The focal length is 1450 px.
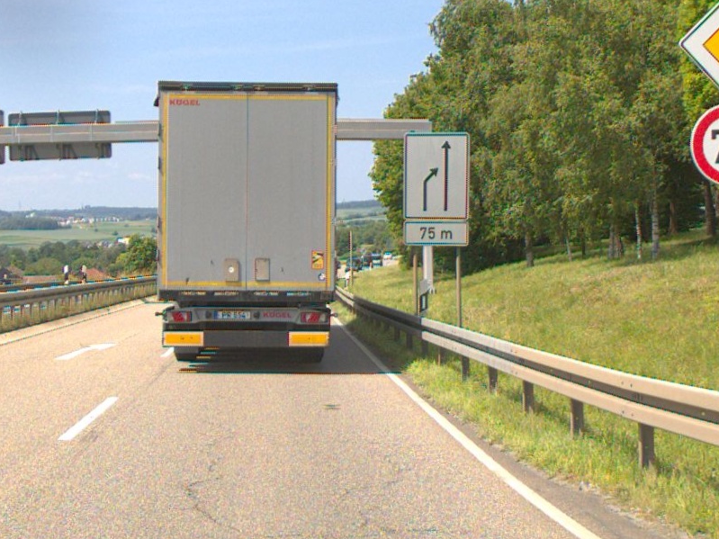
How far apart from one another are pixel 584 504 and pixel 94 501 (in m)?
3.21

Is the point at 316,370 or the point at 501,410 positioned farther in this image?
the point at 316,370

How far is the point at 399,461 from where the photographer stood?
11.6 meters

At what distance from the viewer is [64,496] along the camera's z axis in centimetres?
943

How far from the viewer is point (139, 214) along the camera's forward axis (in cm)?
1993

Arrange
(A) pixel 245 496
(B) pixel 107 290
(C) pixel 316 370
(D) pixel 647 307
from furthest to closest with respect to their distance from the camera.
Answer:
(B) pixel 107 290
(D) pixel 647 307
(C) pixel 316 370
(A) pixel 245 496

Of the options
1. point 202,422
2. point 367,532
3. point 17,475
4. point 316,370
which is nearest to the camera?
point 367,532

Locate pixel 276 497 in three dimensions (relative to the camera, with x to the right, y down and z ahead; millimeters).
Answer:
(-555, 1445, 9674)

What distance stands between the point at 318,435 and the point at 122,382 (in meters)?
6.43

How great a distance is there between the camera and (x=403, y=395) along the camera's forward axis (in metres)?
17.6

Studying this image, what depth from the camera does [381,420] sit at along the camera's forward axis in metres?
14.7

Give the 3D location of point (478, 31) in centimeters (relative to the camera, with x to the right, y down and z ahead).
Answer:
(471, -903, 5793)

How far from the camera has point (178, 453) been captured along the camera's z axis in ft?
39.3

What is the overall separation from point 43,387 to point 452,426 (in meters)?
6.28

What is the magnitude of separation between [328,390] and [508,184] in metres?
35.8

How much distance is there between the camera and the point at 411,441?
12962 mm

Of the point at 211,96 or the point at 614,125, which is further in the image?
the point at 614,125

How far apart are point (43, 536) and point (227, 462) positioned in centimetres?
321

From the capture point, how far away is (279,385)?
18823mm

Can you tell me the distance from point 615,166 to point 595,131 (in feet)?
3.54

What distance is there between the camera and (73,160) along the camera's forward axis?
55.9 m

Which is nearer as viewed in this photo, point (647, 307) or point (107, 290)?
point (647, 307)

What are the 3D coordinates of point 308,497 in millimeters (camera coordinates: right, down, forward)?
(-348, 1461, 9779)
